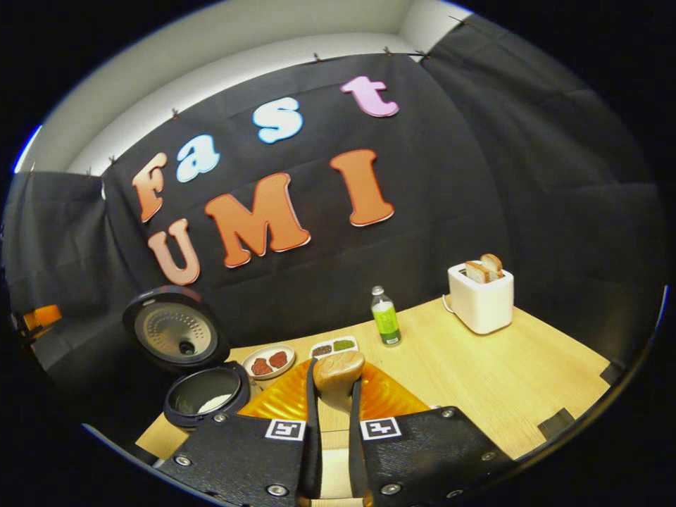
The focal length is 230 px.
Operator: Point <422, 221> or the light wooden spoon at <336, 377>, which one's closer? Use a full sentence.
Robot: Depth-wise, of the light wooden spoon at <336, 377> and point <422, 221>, the nearer is the light wooden spoon at <336, 377>.
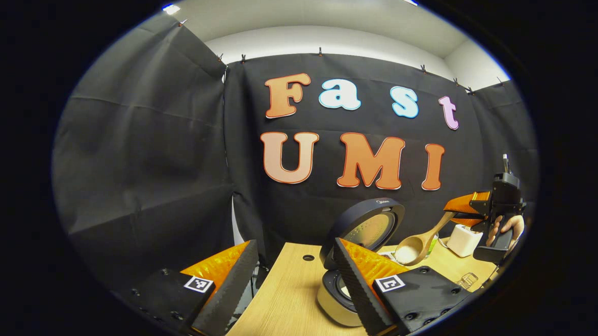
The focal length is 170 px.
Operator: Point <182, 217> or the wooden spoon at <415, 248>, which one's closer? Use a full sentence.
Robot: Depth-wise, of the wooden spoon at <415, 248> and point <182, 217>, the nearer is the wooden spoon at <415, 248>.
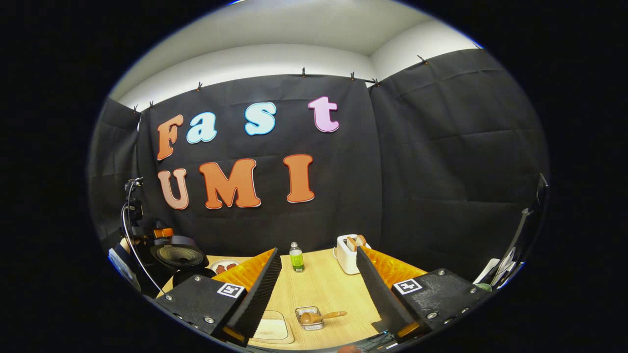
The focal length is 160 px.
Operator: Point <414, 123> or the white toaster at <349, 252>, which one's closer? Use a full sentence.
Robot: Depth-wise, of the white toaster at <349, 252> and point <414, 123>, the nearer is the white toaster at <349, 252>.
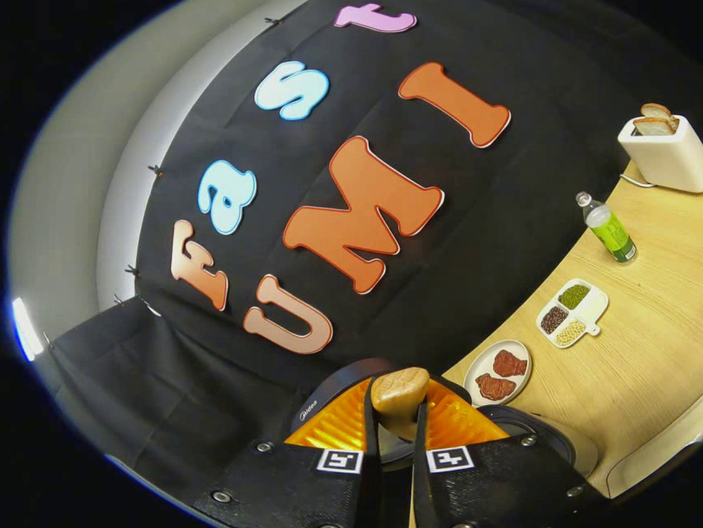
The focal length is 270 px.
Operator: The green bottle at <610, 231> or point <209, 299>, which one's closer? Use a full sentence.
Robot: Depth-wise, of point <209, 299> and the green bottle at <610, 231>, the nearer is the green bottle at <610, 231>.
